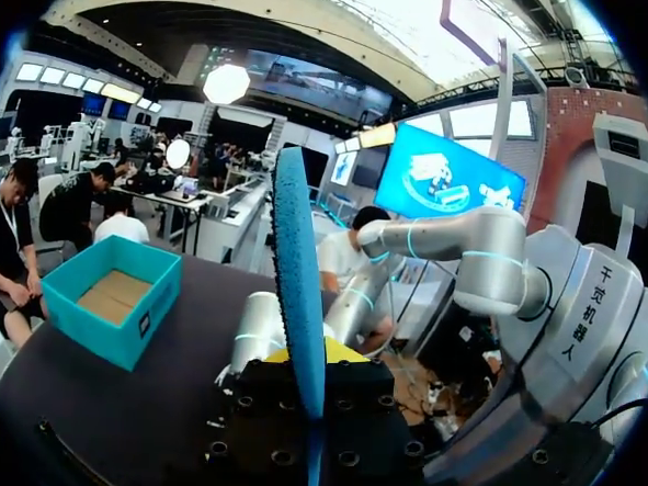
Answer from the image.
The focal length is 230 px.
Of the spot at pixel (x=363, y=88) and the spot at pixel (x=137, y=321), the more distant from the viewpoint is the spot at pixel (x=363, y=88).
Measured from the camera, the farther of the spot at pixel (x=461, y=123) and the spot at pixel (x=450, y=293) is the spot at pixel (x=461, y=123).
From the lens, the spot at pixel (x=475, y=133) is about 2.47 m away.
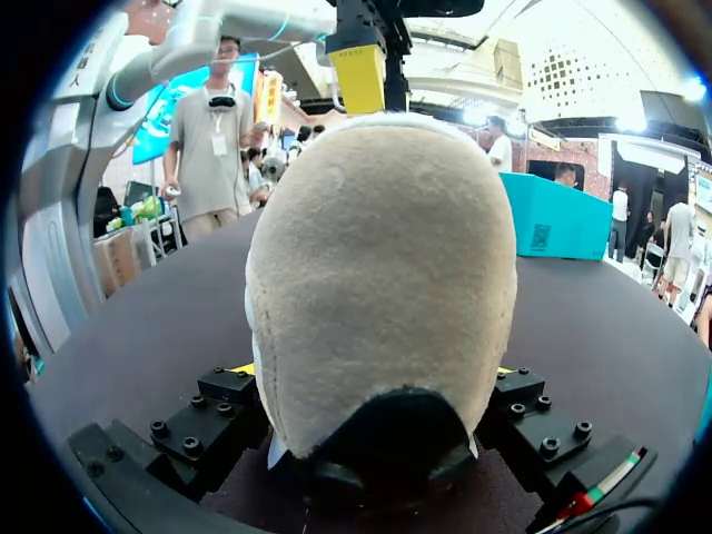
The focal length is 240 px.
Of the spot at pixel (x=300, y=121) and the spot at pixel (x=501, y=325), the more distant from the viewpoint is the spot at pixel (x=300, y=121).
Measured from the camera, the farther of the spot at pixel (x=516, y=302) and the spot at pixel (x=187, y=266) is the spot at pixel (x=187, y=266).
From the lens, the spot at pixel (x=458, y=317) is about 0.05 m away.
